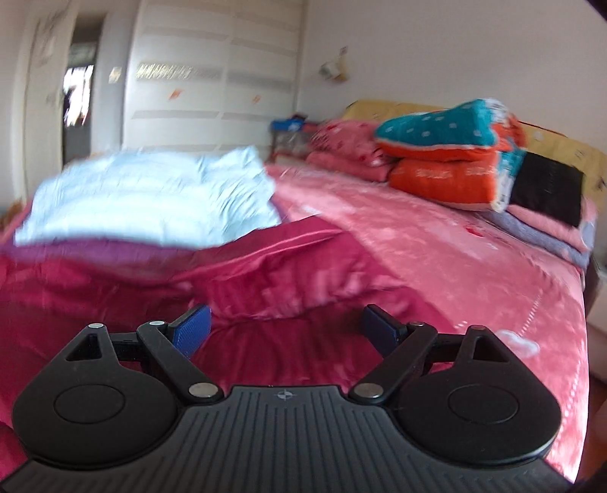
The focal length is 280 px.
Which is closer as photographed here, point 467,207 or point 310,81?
point 467,207

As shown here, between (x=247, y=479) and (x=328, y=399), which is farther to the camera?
(x=328, y=399)

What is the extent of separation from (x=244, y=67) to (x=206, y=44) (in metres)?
0.40

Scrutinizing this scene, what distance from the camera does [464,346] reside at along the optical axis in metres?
0.07

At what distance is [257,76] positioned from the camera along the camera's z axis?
211.6 cm

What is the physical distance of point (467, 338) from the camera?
0.250ft

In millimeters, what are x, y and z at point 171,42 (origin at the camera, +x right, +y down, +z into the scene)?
(-968, -1627, 1603)

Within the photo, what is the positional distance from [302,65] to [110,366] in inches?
111.21

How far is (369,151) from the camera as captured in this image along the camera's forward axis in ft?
4.32

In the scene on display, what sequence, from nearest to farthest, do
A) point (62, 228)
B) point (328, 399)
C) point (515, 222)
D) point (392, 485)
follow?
point (392, 485), point (328, 399), point (62, 228), point (515, 222)

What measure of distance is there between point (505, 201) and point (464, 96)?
0.90 metres

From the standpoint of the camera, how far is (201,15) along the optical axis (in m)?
1.61

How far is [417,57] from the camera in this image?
145.5 cm

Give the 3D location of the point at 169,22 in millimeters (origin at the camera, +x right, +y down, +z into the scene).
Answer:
(-992, -1793, 1514)

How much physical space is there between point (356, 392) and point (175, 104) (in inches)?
91.72

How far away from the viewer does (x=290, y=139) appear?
217.4 cm

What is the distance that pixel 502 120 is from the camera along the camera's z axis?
0.78 m

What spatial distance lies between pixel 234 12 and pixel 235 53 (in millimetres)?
422

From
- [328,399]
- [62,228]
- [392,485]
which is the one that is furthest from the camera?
[62,228]

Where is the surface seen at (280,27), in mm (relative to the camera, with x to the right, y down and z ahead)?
(-146, -2071, 2017)

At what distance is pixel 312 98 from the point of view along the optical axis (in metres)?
2.26

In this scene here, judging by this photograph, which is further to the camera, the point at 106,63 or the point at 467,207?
the point at 106,63

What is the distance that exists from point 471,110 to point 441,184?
1.087 feet
